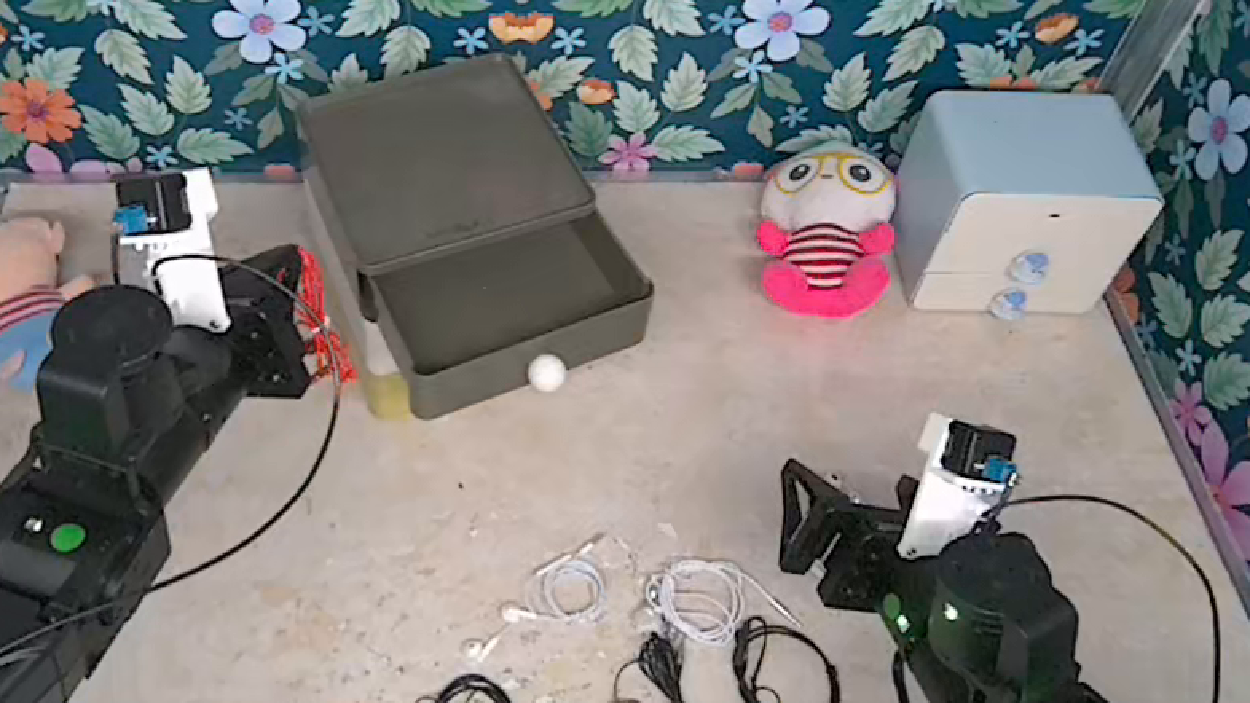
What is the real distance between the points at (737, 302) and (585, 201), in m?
0.29
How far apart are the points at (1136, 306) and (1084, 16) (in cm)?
29.4
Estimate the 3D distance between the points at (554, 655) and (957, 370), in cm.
47.5
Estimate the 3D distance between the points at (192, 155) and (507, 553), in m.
0.55
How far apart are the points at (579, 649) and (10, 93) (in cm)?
77.9
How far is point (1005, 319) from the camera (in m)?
1.10
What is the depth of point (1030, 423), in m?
1.05
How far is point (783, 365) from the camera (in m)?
1.08
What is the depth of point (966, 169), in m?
1.02
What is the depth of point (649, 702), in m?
0.88
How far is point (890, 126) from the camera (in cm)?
121.9
